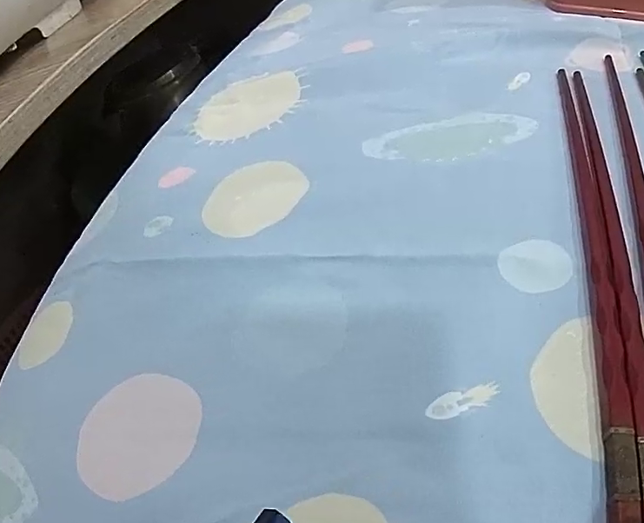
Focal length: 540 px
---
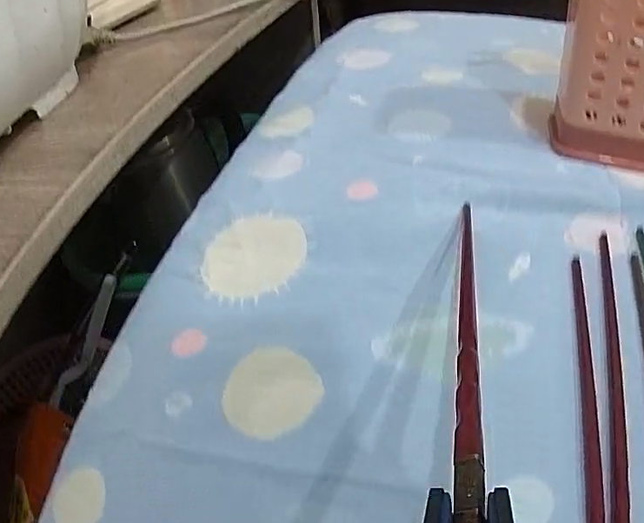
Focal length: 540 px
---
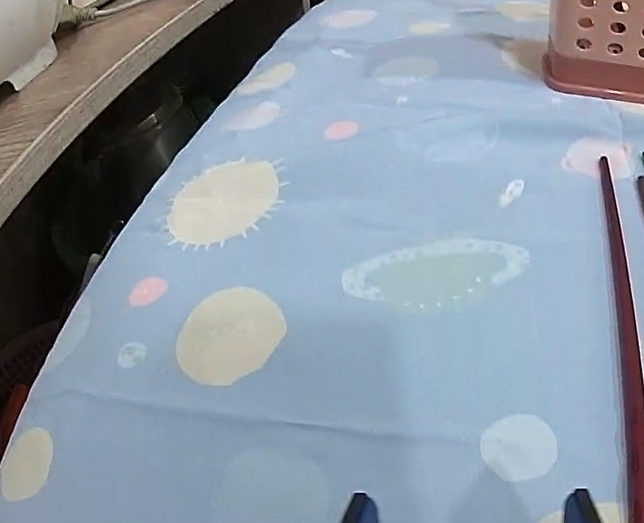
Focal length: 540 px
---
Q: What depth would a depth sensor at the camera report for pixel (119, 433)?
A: 19.7 cm
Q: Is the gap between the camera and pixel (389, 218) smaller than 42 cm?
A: Yes
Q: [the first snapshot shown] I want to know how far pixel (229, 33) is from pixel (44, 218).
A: 31.9 cm
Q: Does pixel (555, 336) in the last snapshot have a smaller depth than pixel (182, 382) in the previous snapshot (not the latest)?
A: Yes
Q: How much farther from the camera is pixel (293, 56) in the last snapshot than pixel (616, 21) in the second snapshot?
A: 15.1 cm
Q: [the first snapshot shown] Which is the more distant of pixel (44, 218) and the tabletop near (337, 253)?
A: Pixel (44, 218)
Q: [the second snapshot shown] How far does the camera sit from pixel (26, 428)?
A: 38.0 cm
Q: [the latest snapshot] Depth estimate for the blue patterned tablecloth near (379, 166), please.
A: 27.3 cm
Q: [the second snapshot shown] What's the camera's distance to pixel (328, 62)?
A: 48.3 cm
